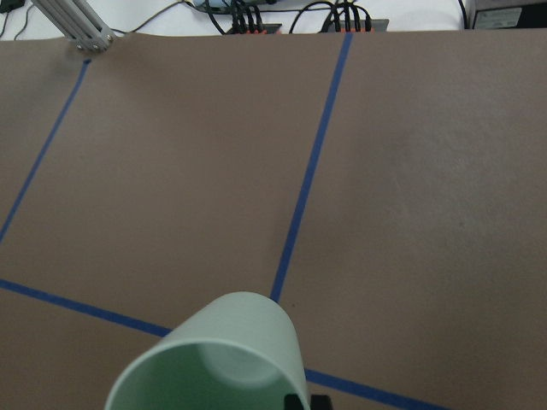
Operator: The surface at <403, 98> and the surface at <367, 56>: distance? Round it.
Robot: 8 cm
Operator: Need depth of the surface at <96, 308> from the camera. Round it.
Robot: 44 cm
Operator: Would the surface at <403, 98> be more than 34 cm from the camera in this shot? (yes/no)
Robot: yes
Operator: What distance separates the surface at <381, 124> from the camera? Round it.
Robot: 43 cm
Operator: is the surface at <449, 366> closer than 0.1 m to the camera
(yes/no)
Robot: no
